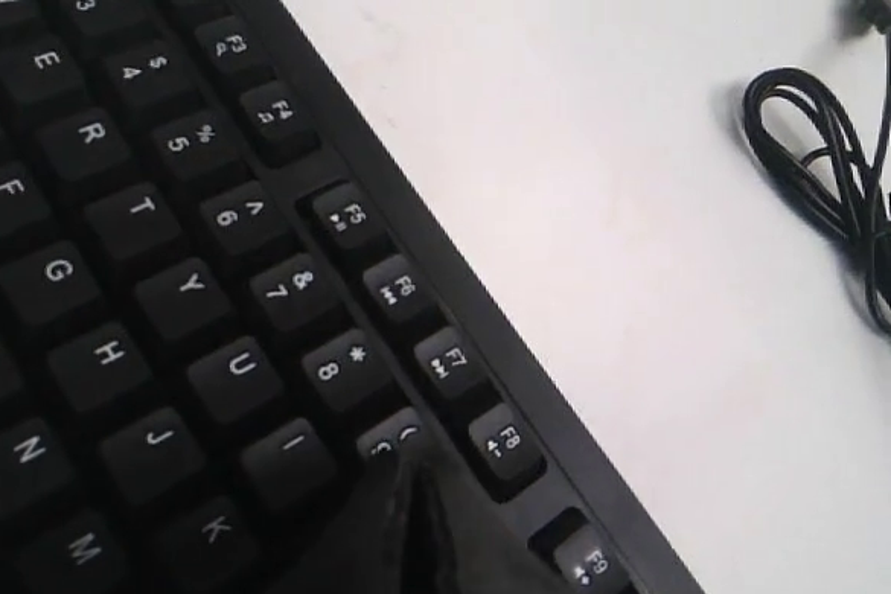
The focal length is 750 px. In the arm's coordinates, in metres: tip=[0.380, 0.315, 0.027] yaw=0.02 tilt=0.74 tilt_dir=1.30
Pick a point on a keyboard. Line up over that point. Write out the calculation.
Keyboard: pixel (195, 303)
Going straight down, the gripper lands at: (382, 551)
Offset right in the picture: about -0.038 m
Offset up in the picture: about 0.045 m
Picture right, in the arm's axes = (cos(yaw), sin(yaw)) = (cos(0.02), sin(0.02)) = (1.000, 0.020)
Picture up, in the arm's axes = (-sin(yaw), cos(yaw)) = (-0.020, 1.000)
Move = offset right * picture right + offset up * picture up = -0.038 * (1.000, 0.020) + 0.045 * (-0.020, 1.000) = (-0.039, 0.044) m
New position = tip + move = (0.380, 0.315) + (-0.039, 0.044) = (0.341, 0.359) m
Distance to move = sqrt((-0.039)^2 + 0.044^2) = 0.059 m
Lined up before the move (within 0.02 m)? 0.059 >= 0.02, so no
